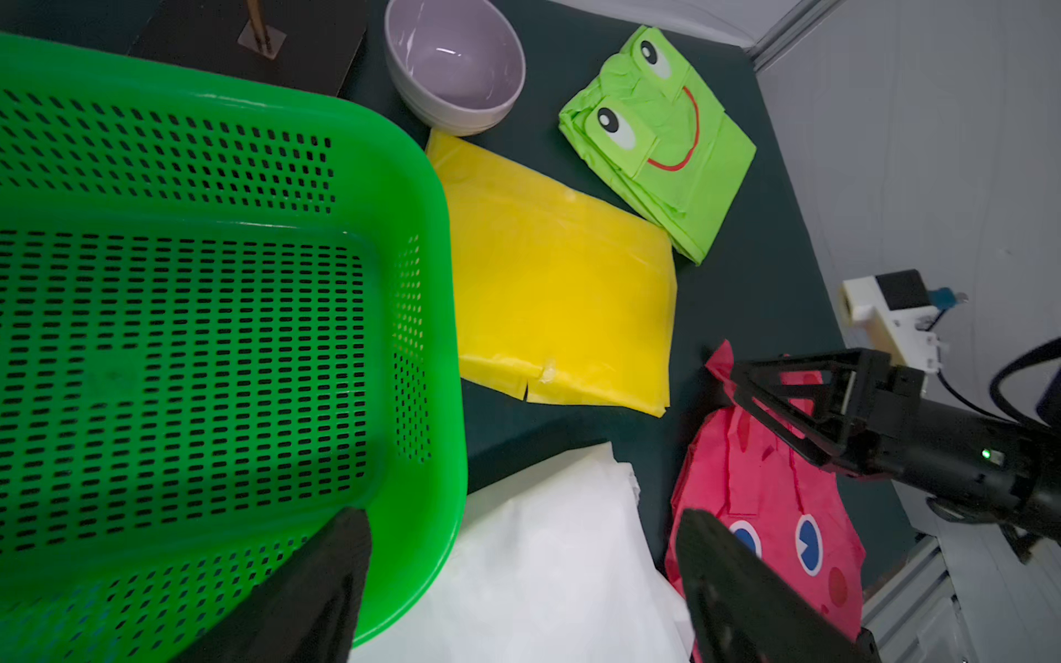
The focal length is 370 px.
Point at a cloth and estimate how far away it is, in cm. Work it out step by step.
Pixel: (646, 122)
Endpoints: (599, 74), (732, 201)
Apparent size = sqrt((732 - 599)^2 + (201 - 74)^2) = 184 px
Physical size: about 22.0 cm
Depth = focal length * physical size / apparent size = 370 * 22.0 / 184 = 44.2 cm
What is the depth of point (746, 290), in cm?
46.1
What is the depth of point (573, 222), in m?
0.351
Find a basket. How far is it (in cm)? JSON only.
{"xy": [230, 337], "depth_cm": 24.4}
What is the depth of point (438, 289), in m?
0.208
